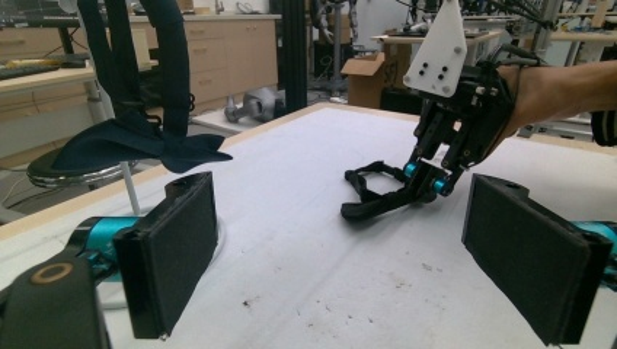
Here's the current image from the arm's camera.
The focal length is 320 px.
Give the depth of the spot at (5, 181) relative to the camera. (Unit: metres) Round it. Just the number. 1.80
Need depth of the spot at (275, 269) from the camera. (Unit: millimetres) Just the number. 260
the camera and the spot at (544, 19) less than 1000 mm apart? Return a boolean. false
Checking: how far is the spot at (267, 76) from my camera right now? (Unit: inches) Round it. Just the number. 136
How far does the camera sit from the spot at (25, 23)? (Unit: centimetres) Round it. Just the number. 137
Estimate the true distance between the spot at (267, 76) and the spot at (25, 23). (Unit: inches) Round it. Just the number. 89
